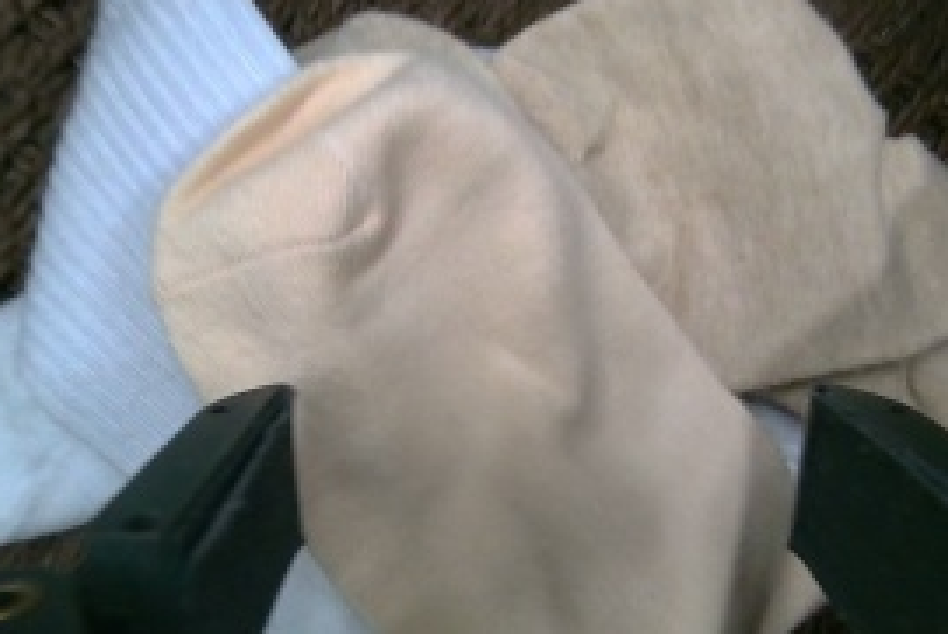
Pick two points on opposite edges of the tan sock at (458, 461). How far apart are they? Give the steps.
Real size ≈ 7.4 cm
Opposite edges: (319, 559), (666, 316)
Apparent size = √((666 - 319)² + (559 - 316)²) = 424 px
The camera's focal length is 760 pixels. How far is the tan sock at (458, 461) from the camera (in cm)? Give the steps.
Depth = focal length · real size / apparent size = 760 · 7.4 / 424 = 13.3 cm
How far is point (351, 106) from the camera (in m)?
0.11
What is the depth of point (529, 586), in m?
0.12
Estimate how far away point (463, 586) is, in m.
0.12
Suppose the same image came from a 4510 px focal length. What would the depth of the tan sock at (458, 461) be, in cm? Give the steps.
Depth = focal length · real size / apparent size = 4510 · 7.4 / 424 = 78.7 cm
